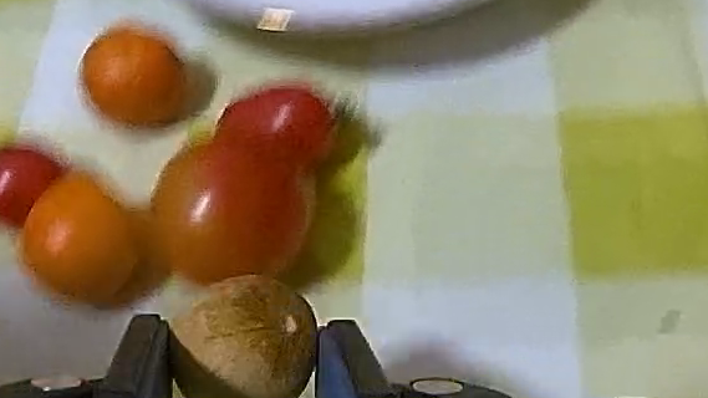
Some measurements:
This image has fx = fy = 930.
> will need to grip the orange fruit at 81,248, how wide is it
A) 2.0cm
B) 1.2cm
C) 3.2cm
C)
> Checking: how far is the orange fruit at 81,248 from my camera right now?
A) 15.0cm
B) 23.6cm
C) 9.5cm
B)
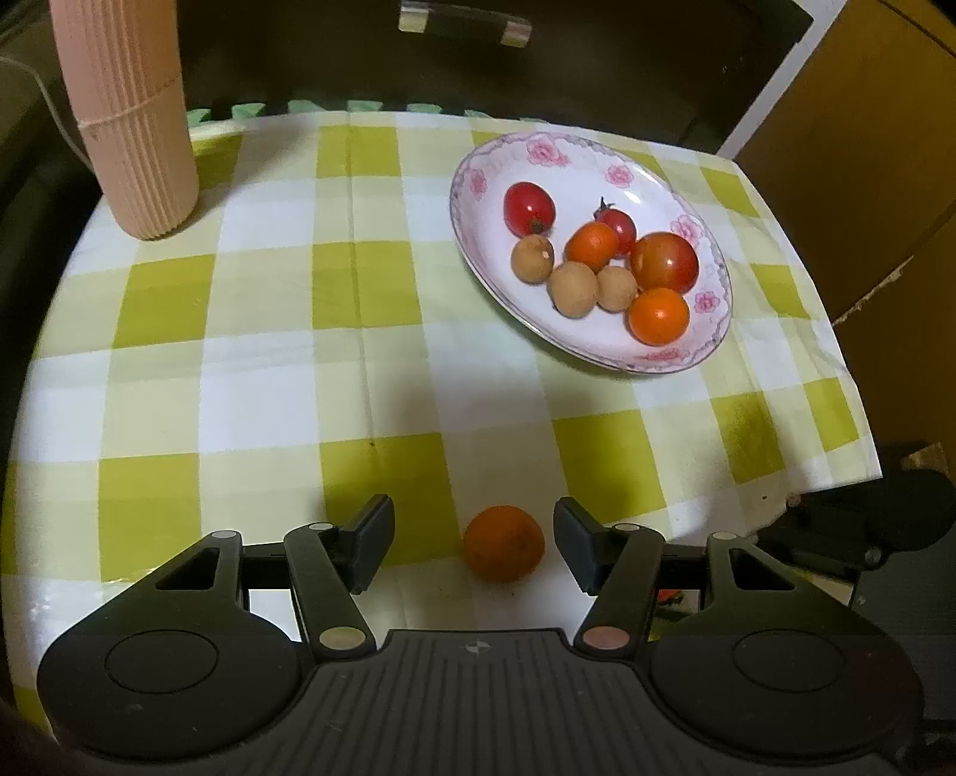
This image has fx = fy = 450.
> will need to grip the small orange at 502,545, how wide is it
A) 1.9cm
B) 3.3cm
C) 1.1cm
B)
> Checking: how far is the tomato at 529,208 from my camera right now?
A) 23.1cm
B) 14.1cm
A)
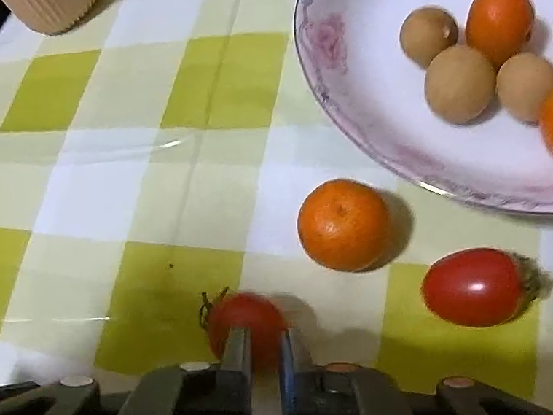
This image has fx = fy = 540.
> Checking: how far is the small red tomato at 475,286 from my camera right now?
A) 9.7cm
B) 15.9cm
B)
